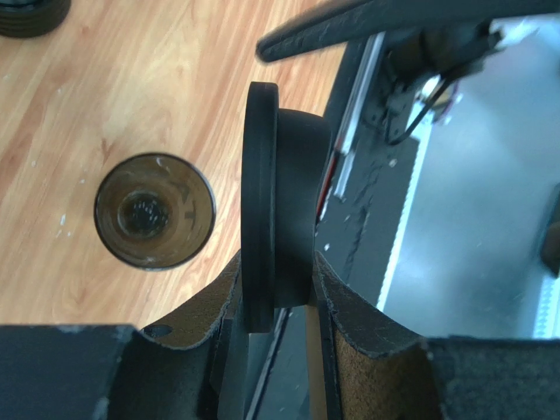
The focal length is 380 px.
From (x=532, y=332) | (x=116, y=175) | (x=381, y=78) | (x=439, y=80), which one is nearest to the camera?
(x=116, y=175)

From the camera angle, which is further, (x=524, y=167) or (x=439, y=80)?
(x=524, y=167)

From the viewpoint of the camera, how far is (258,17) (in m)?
0.432

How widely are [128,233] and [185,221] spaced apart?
56 mm

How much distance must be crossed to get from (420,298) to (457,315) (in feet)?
0.269

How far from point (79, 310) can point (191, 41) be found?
0.286 m

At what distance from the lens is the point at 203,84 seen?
40.0 centimetres

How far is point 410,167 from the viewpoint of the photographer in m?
0.520

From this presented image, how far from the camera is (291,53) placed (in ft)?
0.352

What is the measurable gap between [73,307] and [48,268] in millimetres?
41

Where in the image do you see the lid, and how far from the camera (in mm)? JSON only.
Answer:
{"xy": [280, 175], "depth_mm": 108}

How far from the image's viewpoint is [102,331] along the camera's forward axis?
0.034m

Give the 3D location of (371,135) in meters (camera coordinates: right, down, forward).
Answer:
(0.119, -0.097, 0.494)

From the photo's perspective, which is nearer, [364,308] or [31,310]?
[364,308]

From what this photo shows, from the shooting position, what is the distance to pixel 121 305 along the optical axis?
354mm

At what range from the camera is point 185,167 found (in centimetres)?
30.1

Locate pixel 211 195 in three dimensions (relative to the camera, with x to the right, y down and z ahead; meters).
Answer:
(-0.054, -0.012, 0.301)

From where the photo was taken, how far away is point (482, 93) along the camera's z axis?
60.1 cm
